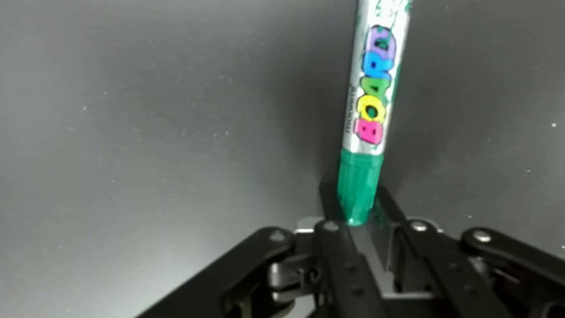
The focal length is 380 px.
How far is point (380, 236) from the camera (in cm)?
15.4
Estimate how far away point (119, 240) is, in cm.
17.6
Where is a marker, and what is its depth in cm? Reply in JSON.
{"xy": [361, 115], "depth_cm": 14.5}
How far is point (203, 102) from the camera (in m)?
0.156
